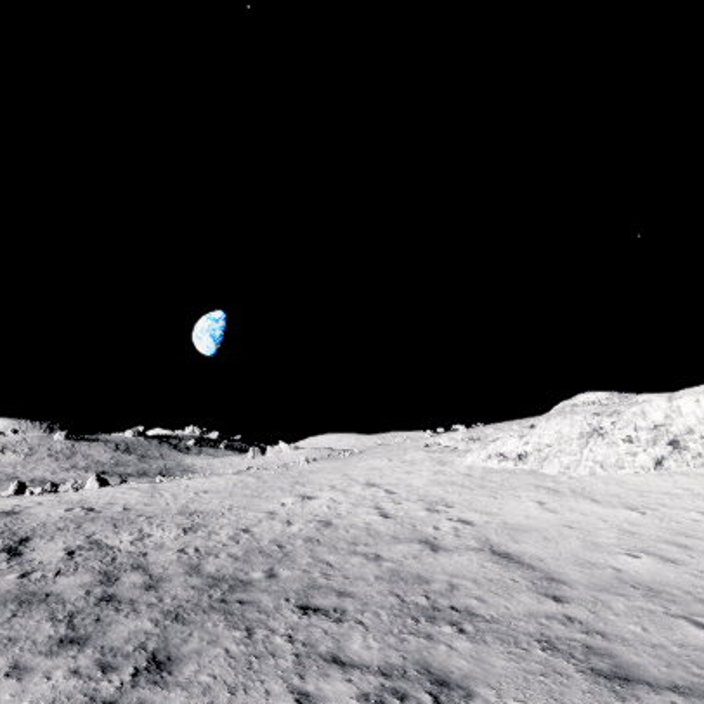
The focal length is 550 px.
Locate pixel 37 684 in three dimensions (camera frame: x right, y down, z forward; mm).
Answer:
(-4222, 4485, 7001)

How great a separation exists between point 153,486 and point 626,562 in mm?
28738

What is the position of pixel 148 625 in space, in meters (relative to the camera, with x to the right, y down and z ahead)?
(-3.55, 4.79, 9.22)

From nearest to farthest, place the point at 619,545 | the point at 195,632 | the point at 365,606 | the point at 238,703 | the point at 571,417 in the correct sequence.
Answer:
the point at 238,703
the point at 195,632
the point at 365,606
the point at 619,545
the point at 571,417

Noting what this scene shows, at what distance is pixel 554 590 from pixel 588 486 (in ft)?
32.3

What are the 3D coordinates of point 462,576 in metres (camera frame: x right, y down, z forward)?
(2.38, 5.00, 12.07)

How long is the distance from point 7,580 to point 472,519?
41.9ft

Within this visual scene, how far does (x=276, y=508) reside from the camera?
21.6 metres

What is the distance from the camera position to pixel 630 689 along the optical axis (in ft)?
24.1

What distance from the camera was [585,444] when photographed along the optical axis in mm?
21857

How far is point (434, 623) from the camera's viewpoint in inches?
374

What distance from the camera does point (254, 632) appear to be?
908 cm

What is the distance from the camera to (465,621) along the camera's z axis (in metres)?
9.61

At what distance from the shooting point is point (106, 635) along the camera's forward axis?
8.73 meters

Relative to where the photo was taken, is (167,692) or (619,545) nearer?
(167,692)

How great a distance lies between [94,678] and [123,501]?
21.1 metres

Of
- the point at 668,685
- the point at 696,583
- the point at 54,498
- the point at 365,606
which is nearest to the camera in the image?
the point at 668,685

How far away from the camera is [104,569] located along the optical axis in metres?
13.1

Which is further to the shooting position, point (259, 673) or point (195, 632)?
point (195, 632)

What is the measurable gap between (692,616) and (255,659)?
7554mm

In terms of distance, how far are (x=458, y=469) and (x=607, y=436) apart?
6639mm

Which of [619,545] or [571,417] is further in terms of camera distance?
[571,417]

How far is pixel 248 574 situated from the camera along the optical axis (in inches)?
489
